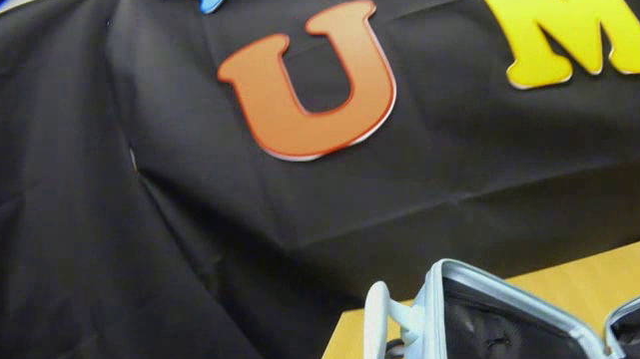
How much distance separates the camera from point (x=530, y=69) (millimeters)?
Seen from the camera, point (x=530, y=69) lies at a depth of 379mm.

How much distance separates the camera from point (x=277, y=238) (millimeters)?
Seen from the camera, point (x=277, y=238) lies at a depth of 568mm.

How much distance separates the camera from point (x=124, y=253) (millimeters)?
Seen from the camera, point (x=124, y=253) lies at a depth of 559mm.

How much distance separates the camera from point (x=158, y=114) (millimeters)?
Seen from the camera, point (x=158, y=114) lies at a depth of 628mm.

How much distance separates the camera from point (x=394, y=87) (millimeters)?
Seen from the camera, point (x=394, y=87) lies at a depth of 464mm.

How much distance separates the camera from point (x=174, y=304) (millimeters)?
Seen from the camera, point (x=174, y=304) lies at a depth of 568mm.

